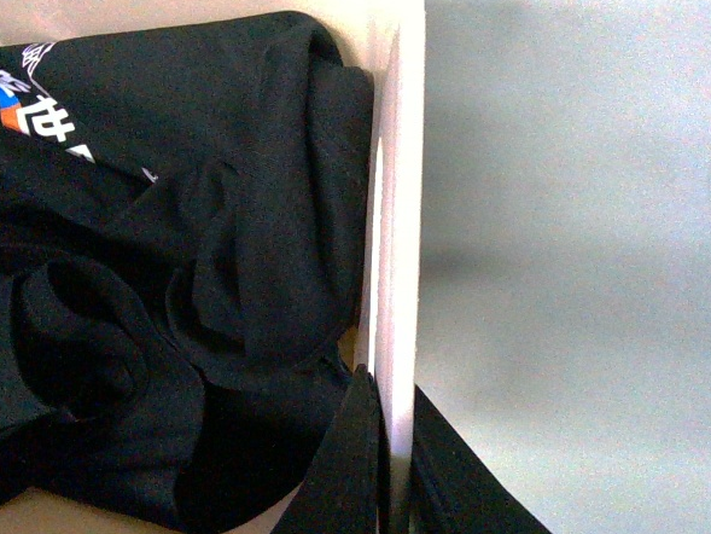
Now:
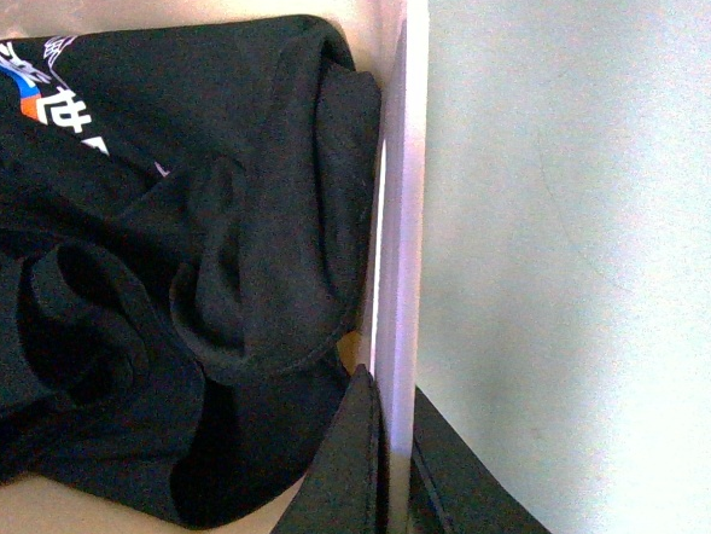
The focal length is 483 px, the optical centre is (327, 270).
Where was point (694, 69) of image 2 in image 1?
out of view
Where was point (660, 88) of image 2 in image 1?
[689, 27]
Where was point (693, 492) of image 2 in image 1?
out of view
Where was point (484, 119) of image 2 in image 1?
[491, 67]
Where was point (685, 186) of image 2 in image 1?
out of view
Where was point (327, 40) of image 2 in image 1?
moved
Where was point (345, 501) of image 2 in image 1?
on the gripper
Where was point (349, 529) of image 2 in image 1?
on the gripper
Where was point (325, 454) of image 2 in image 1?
on the gripper
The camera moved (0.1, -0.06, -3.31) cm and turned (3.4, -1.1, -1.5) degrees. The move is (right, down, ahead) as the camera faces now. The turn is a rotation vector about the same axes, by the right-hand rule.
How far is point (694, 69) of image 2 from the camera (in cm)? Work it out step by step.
Match in image 1: out of view, so can't triangulate
Estimated depth ≈ 33.7 cm
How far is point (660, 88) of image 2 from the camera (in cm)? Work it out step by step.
Match in image 1: (689, 27)
Lens distortion: small
Without the rotation = (689, 27) rotated by (-3.4, 1.1, 1.5) degrees = (699, 68)
Parallax in x = 699 - 660 = 39 px
Pixels from centre = 699 - 327 = 372 px
Depth = (focal length × move right - pixels from centre × move ahead) / parallax = (483 × 0.1 - 372 × (-3.31)) / 39 = (48.3 - (-1231.32)) / 39 = 1279.62 / 39 = 32.8 cm
